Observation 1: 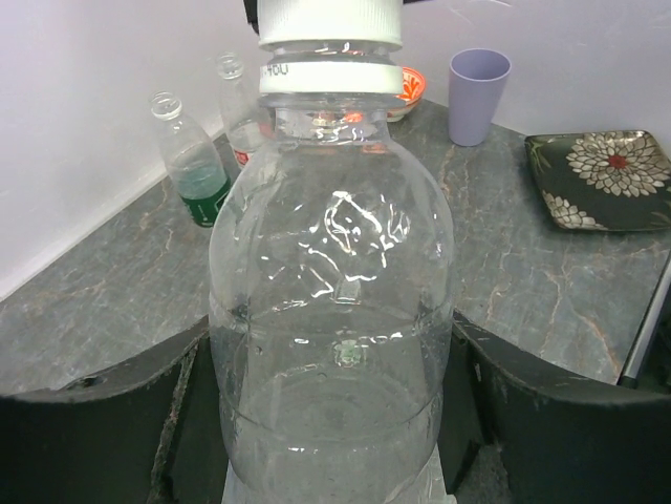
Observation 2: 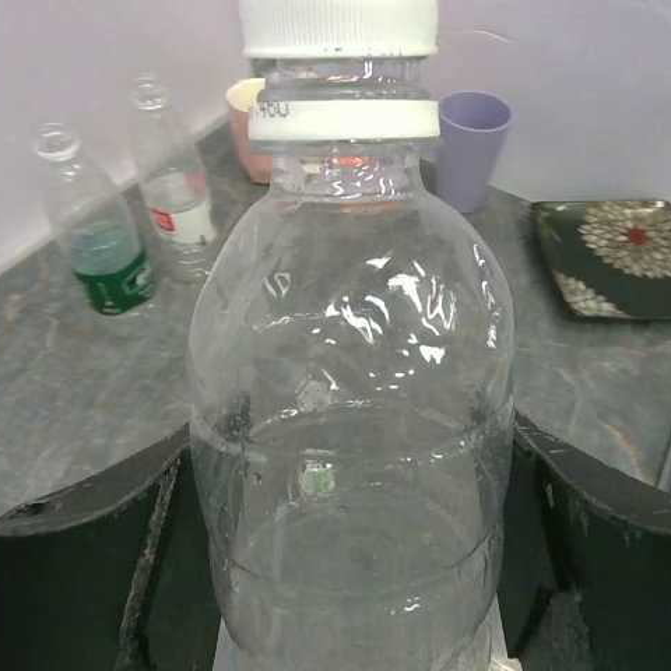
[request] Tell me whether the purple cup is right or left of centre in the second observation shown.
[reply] right
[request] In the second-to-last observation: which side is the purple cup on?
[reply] right
